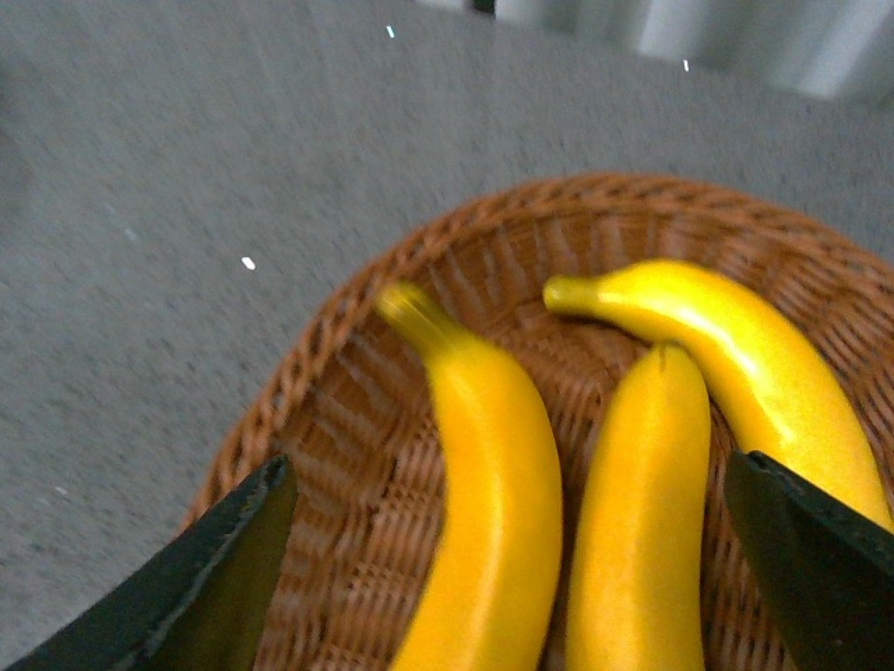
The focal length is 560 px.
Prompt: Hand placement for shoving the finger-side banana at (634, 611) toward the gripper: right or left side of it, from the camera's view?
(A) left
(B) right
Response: B

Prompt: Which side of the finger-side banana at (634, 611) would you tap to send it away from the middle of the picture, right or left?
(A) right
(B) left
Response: B

